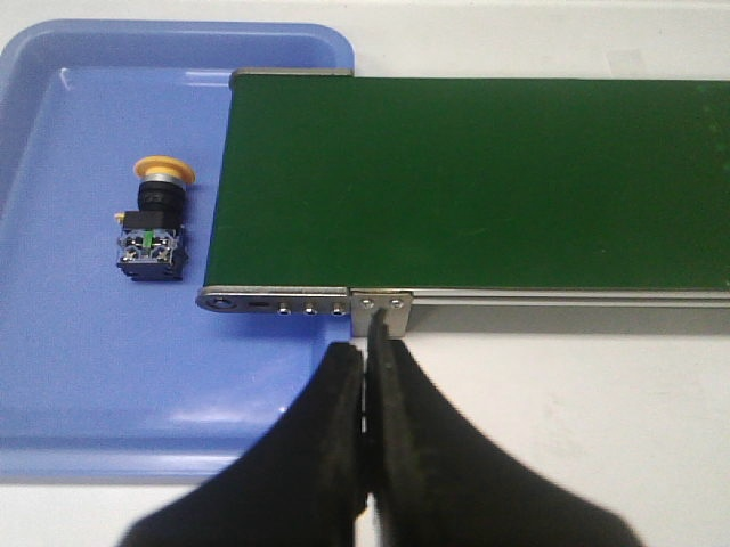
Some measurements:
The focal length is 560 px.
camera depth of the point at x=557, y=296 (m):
0.285
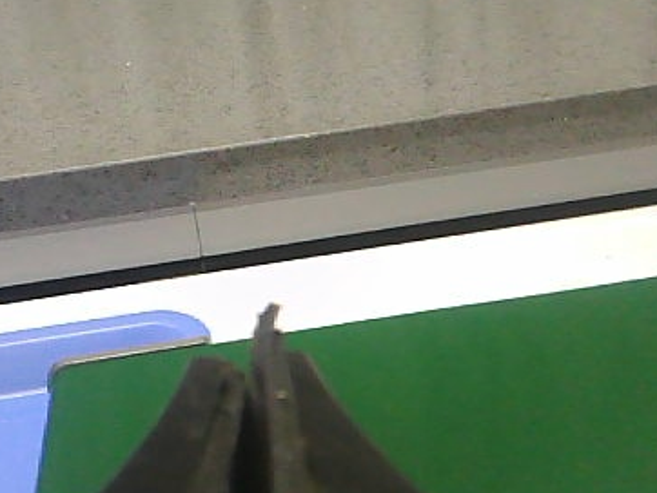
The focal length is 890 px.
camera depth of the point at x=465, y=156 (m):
0.606
